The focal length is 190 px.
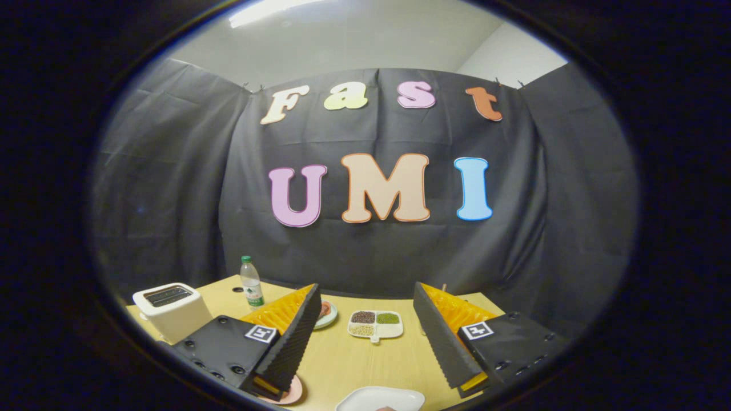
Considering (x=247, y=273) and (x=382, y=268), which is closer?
(x=247, y=273)

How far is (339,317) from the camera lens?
51.4 centimetres

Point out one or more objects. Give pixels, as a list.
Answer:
- white toaster [171, 308]

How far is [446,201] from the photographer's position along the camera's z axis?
2.265ft

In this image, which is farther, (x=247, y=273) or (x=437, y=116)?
(x=437, y=116)

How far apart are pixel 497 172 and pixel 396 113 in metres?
0.533

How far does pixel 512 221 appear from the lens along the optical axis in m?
0.647

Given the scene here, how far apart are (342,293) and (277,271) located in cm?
34.6

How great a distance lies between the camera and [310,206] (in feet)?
2.485

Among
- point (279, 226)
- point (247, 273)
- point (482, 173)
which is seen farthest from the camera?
point (279, 226)

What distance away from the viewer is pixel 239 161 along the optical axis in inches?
32.15

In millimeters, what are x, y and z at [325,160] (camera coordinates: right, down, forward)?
(-190, -255, 743)

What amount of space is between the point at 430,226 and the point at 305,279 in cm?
61.3

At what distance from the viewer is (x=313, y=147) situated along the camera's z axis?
75.1 cm

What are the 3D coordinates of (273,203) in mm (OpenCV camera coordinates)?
(-450, -50, 786)

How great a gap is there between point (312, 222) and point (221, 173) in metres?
0.701

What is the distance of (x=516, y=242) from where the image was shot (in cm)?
65.5

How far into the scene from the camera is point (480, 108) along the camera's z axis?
680 mm
